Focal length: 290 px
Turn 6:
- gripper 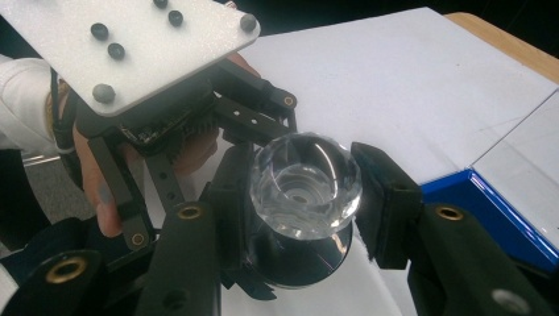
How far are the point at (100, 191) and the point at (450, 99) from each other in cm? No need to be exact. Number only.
36
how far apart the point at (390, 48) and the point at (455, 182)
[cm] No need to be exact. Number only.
25
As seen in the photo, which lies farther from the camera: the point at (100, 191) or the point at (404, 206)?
point at (100, 191)
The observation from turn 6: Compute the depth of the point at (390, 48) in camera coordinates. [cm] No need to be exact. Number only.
42
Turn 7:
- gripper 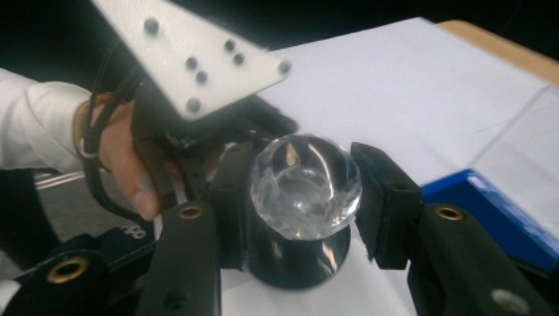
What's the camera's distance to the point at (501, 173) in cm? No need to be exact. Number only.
27
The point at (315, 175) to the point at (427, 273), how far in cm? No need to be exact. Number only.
4
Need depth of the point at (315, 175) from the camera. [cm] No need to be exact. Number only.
9
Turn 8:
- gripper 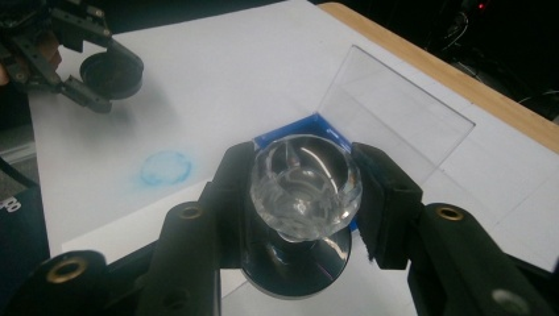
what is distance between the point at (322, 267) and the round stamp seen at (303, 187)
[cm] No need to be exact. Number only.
3
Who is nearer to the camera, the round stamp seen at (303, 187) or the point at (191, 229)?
point at (191, 229)
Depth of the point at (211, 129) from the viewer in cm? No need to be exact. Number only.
33
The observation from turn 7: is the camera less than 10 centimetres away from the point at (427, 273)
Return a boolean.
True
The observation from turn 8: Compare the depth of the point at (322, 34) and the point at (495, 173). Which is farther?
point at (322, 34)
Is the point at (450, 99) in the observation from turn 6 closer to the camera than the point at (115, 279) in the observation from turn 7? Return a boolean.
False
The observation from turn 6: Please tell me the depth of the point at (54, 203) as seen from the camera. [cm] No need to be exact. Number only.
102
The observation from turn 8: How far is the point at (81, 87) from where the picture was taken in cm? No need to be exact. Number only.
26
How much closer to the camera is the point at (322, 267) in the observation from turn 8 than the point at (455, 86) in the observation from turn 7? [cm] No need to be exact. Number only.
28
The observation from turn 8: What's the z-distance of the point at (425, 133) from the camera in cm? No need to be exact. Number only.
25
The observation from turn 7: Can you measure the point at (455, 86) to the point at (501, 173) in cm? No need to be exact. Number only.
15
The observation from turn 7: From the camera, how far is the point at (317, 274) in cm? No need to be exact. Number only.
10
